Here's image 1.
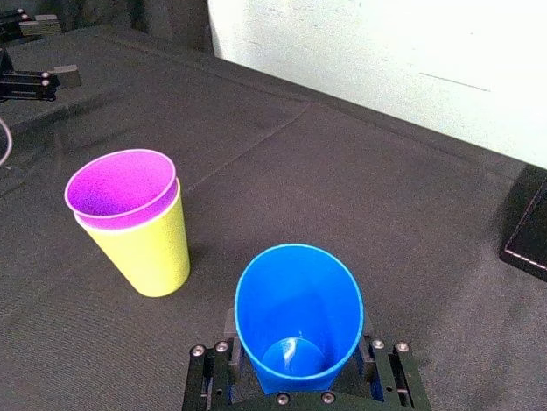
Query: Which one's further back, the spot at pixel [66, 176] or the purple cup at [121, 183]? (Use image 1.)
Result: spot at pixel [66, 176]
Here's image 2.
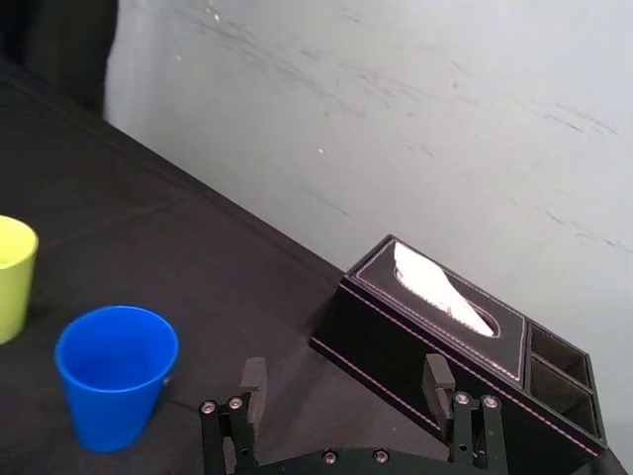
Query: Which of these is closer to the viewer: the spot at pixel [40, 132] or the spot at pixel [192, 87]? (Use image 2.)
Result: spot at pixel [40, 132]
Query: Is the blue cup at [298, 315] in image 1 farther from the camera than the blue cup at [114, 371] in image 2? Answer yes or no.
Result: no
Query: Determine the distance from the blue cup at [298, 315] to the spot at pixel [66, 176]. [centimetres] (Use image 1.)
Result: 30
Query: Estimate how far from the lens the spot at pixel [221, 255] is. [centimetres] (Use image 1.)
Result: 28
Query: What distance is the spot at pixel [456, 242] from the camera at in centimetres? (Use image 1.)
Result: 28
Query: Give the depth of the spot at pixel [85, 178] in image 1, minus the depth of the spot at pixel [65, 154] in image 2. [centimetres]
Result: -31
